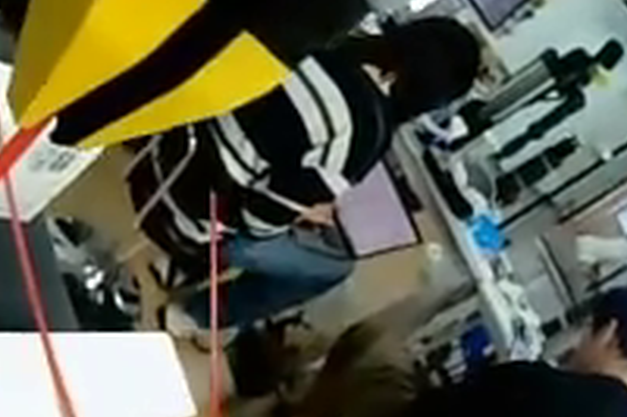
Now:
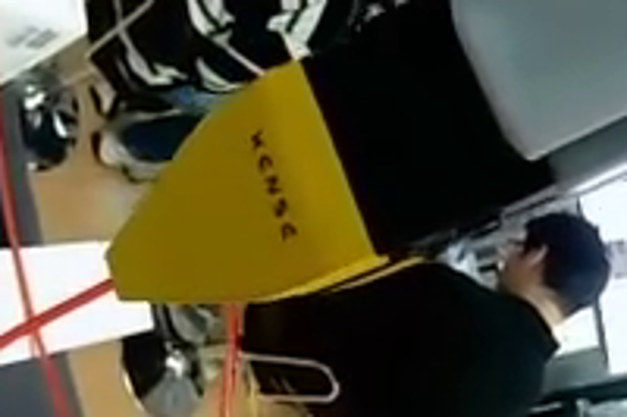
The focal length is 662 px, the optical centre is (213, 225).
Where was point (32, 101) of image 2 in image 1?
[92, 280]
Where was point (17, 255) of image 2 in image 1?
[46, 342]
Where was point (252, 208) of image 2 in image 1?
out of view
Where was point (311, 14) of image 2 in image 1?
[341, 143]
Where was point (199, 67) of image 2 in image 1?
[244, 217]
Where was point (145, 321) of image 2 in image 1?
[188, 408]
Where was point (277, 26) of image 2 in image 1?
[311, 162]
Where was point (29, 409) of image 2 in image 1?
out of view
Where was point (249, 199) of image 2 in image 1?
out of view
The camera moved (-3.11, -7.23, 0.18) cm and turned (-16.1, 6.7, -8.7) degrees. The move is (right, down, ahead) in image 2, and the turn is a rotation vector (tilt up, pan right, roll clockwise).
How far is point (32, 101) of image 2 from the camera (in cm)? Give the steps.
In image 1: (92, 280)
Lens distortion: too large to triangulate
Depth ~ 161.7 cm
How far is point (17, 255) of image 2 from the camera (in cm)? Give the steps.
In image 1: (46, 342)
Lens distortion: too large to triangulate
Depth ~ 35.3 cm
